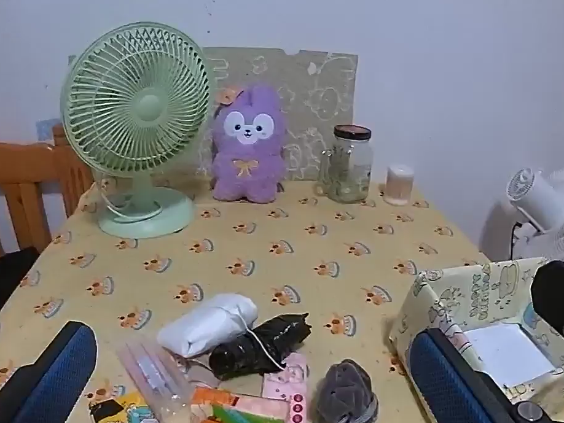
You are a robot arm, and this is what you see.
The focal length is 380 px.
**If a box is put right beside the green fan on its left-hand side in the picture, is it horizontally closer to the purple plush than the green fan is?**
no

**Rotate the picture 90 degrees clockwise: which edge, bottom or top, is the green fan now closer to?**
top

